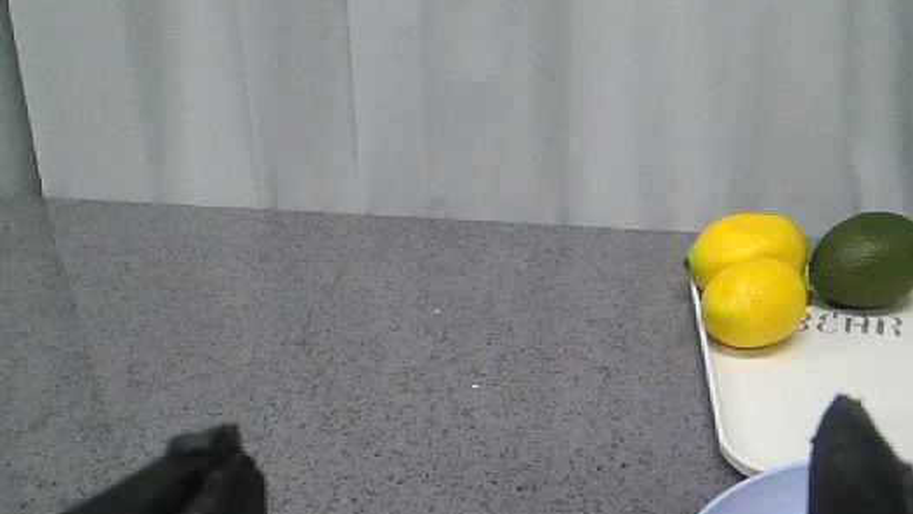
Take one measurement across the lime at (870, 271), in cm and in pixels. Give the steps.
Physical size: about 6.7 cm
Edges: (870, 212), (870, 308)
Size in pixels = 308 - 212 = 96 px
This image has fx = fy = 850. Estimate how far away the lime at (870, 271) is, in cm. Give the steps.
Depth = focal length * physical size / size in pixels = 850 * 6.7 / 96 = 59.3 cm
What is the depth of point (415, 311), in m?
0.596
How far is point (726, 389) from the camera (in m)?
0.510
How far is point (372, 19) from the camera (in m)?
0.688
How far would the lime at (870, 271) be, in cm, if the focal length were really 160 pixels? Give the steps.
Depth = focal length * physical size / size in pixels = 160 * 6.7 / 96 = 11.2 cm
